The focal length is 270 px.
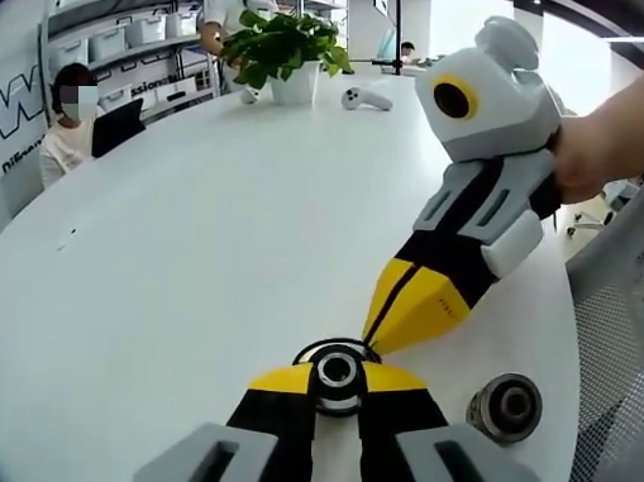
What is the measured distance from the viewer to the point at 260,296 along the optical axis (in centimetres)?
18.7

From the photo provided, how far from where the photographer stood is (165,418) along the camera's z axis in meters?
0.11

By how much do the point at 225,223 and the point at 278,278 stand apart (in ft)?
0.33

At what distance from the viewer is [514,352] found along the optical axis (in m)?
0.13

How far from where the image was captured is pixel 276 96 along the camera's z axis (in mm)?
700

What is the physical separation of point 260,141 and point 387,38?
5.752ft

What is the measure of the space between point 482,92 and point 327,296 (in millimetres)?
159

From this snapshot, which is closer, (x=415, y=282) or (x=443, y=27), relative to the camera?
(x=415, y=282)

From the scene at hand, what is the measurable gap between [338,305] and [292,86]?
684 mm

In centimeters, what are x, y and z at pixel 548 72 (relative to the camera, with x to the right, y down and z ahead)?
(388.8, -305.4, 270.0)

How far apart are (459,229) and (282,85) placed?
71.2 centimetres

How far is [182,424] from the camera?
11.3 centimetres

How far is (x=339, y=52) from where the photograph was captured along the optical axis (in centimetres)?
59.3

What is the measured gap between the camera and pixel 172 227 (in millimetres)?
262

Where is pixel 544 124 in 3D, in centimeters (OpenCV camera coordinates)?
(11.0, -6.0, 9.0)

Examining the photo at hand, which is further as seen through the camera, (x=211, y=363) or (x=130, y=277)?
(x=130, y=277)

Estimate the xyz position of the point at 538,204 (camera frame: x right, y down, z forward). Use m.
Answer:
(0.101, -0.018, 0.095)

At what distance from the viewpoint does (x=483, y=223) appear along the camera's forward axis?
0.356ft

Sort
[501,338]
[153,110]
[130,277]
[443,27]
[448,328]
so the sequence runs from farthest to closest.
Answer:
[443,27] > [153,110] > [130,277] > [501,338] > [448,328]

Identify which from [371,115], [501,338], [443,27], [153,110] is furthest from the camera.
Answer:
[443,27]

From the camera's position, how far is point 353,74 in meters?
1.47

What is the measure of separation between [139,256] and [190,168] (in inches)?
8.06

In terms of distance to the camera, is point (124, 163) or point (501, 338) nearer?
point (501, 338)
